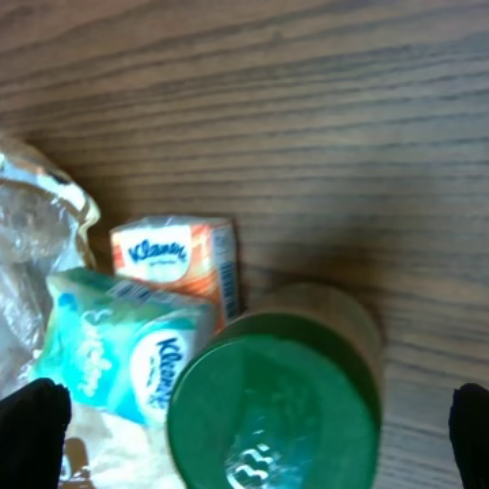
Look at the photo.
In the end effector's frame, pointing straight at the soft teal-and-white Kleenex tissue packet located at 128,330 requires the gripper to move down.
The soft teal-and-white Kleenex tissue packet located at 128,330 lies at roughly 169 mm from the camera.
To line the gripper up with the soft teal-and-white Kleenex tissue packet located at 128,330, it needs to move 54 mm to the left.
